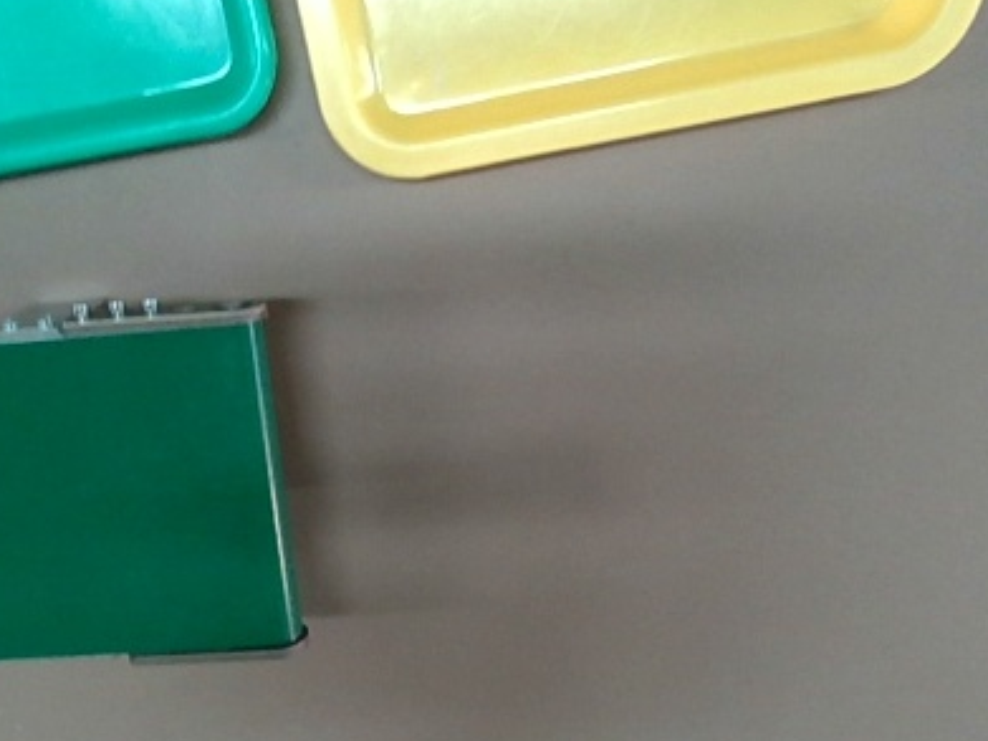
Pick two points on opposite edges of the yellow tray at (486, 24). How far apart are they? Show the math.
True size: about 26.1 cm
Edge pixels: (307, 31), (963, 31)
Size in pixels = 963 - 307 = 656 px
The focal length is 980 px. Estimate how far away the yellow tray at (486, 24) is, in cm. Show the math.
Distance from the camera = focal length * true size / size in pixels = 980 * 26.1 / 656 = 39.0 cm
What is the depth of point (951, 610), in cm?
51.2
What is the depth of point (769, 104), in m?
0.40
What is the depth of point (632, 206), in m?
0.44
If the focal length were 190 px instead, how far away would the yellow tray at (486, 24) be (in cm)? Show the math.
Distance from the camera = focal length * true size / size in pixels = 190 * 26.1 / 656 = 7.6 cm
